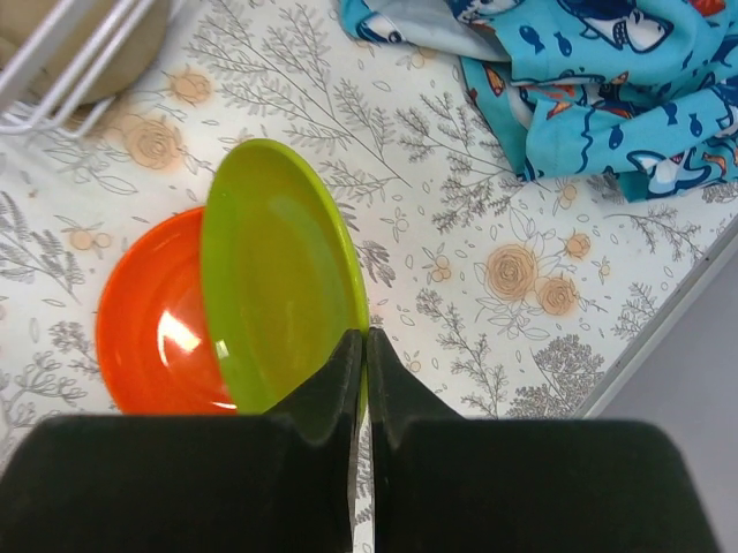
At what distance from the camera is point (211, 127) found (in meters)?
0.263

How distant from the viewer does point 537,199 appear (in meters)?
0.313

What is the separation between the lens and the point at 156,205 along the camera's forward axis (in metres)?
0.260

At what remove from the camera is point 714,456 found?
0.957 feet

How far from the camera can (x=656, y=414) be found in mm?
336

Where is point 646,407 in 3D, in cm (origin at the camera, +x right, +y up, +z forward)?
(21.3, -9.7, 34.5)

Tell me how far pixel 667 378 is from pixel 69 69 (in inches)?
16.54

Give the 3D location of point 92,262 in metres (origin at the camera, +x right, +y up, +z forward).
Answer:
(-0.157, 0.011, 0.255)

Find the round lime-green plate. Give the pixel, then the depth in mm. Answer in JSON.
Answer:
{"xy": [277, 277], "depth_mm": 205}

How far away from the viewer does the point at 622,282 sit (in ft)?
1.097

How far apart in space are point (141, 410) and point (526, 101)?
290 mm

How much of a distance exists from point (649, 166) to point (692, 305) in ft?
0.556

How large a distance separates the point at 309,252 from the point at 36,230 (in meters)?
0.173

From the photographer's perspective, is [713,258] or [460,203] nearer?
[460,203]

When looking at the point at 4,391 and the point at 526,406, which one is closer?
the point at 4,391

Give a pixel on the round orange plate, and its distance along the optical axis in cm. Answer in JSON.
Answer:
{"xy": [150, 328], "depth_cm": 26.1}

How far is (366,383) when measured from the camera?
0.400ft

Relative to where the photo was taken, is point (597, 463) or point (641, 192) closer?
point (597, 463)

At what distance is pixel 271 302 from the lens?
8.37 inches
